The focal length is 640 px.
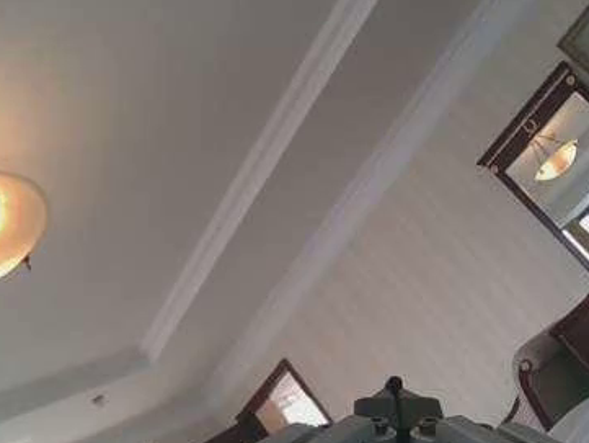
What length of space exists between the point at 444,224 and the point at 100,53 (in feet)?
7.621

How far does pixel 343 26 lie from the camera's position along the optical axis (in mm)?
3085

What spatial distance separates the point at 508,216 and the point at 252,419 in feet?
9.535

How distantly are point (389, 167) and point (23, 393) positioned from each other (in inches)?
102.01

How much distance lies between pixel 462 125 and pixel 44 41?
2.393 m

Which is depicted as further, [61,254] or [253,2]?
[61,254]

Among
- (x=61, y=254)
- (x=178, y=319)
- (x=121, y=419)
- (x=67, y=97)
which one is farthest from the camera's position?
(x=121, y=419)

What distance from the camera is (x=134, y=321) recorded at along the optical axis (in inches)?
160.74

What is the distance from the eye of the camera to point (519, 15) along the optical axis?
136.61 inches

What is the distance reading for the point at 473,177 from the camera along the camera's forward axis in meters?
3.764

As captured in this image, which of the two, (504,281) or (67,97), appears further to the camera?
(504,281)

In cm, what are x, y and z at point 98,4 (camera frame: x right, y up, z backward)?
(-64.0, 71.4, -223.6)

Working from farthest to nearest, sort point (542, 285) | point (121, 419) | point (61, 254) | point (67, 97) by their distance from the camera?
point (121, 419) > point (542, 285) > point (61, 254) > point (67, 97)

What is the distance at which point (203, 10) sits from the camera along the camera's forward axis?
2543 millimetres

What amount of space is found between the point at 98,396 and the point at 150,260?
120.2 cm

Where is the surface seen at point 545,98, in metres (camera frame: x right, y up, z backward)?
(1.356, 0.662, -3.368)

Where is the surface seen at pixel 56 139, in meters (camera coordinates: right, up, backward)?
(-0.898, 0.306, -2.563)

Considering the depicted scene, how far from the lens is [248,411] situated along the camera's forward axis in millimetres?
5359

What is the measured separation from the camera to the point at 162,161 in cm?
306.8

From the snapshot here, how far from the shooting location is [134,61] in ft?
8.260

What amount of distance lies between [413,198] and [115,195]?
188.4 centimetres

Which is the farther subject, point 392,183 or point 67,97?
point 392,183

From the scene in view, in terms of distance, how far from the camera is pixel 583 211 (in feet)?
10.941
